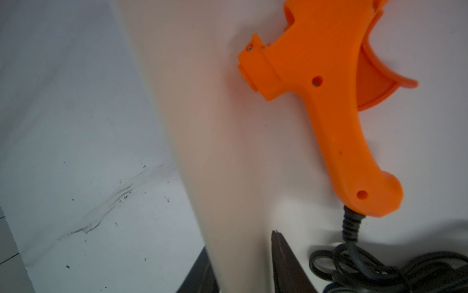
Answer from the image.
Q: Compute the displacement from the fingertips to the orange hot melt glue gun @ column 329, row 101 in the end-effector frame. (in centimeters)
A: 4.2 to the right, 7.1 up, 1.7 forward
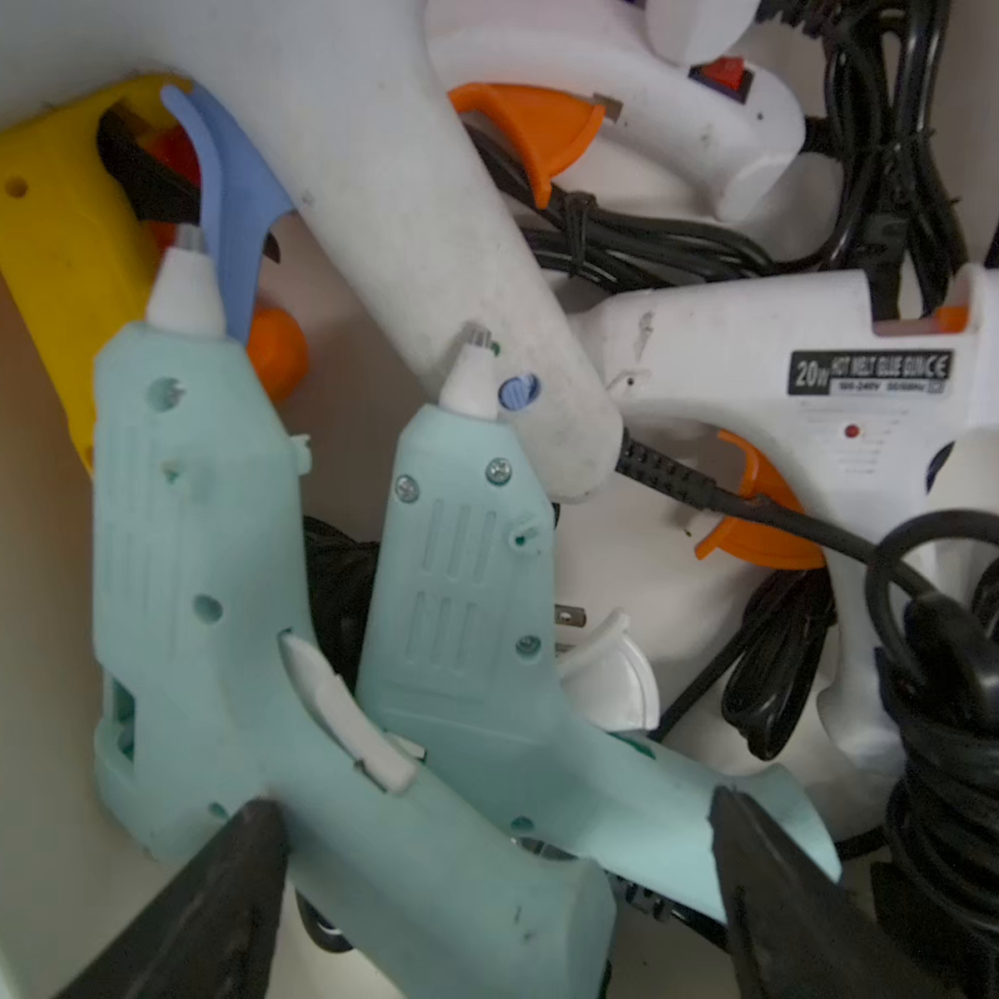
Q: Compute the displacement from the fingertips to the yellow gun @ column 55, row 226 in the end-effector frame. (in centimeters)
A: 8.8 to the left, 8.3 up, 6.5 forward
